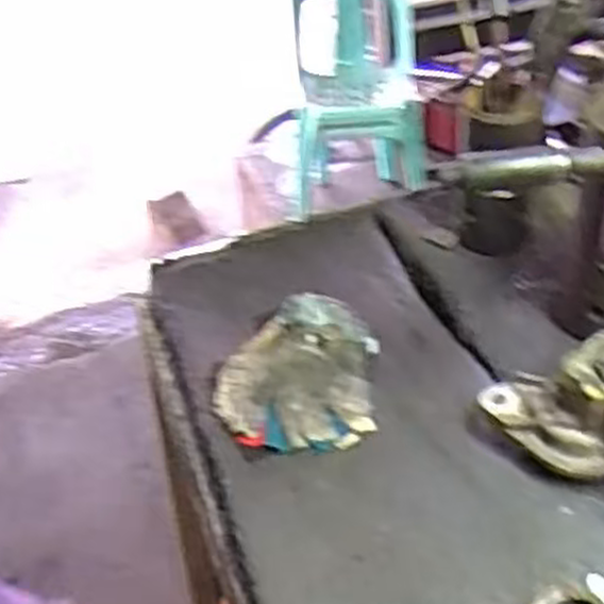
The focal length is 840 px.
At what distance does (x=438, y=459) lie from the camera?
0.736 metres

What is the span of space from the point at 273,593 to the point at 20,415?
1478mm

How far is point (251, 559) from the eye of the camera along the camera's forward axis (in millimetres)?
680

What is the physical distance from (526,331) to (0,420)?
4.851ft

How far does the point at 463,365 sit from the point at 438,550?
0.677 ft

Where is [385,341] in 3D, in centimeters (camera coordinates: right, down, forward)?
(8.7, 4.1, 87.6)

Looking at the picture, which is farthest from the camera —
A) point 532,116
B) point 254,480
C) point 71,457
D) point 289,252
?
point 71,457

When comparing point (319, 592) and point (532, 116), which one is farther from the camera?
point (532, 116)

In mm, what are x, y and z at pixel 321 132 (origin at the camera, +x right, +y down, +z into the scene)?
(65, -557, 2740)

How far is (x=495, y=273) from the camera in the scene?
92.0 cm

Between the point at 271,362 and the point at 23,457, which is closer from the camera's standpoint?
the point at 271,362

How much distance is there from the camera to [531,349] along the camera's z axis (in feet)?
2.686

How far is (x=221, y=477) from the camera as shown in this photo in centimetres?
75.7

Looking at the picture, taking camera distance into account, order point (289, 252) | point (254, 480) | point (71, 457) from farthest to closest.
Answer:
1. point (71, 457)
2. point (289, 252)
3. point (254, 480)

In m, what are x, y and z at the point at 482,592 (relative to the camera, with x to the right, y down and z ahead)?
(0.134, 0.215, 0.639)

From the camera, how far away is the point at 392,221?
0.981m

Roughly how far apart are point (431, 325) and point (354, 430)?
17.3 centimetres

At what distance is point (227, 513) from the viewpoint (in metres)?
0.728

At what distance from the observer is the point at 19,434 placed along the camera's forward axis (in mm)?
1960

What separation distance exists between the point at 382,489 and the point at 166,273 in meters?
0.367

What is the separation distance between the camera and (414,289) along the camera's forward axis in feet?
3.082

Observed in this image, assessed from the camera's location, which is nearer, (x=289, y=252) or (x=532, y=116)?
(x=532, y=116)

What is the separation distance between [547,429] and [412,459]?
0.396ft
